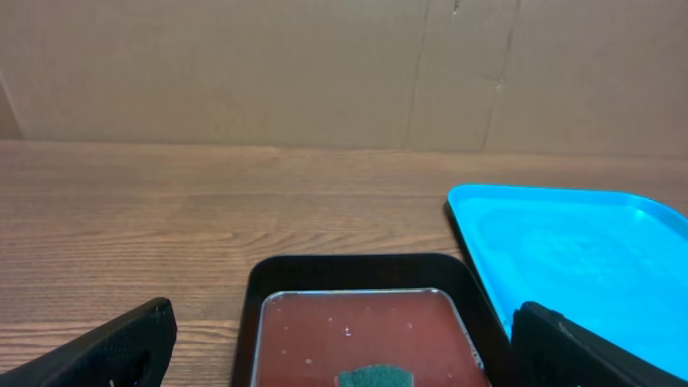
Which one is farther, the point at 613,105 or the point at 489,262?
the point at 613,105

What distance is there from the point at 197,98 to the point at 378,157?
0.308 m

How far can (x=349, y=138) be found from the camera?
604 mm

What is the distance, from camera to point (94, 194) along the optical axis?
44.3 centimetres

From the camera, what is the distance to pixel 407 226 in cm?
42.5

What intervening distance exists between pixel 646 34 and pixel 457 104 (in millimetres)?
314

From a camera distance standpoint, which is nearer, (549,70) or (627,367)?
(627,367)

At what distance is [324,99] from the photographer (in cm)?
56.9

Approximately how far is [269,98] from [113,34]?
0.769 ft

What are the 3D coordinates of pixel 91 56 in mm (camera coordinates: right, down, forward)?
(-376, -205, 511)

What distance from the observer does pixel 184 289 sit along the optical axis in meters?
0.317

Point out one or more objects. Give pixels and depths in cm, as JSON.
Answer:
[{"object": "cardboard wall", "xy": [215, 65], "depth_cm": 53.1}]

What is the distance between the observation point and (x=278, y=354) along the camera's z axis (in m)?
0.264

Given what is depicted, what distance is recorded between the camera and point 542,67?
568 mm

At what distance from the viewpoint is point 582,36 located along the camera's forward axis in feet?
1.803

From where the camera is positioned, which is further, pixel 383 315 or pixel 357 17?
pixel 357 17

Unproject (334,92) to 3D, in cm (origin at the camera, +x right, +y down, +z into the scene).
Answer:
(-1.8, -16.4, 56.5)

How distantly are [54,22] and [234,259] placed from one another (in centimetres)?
44.6
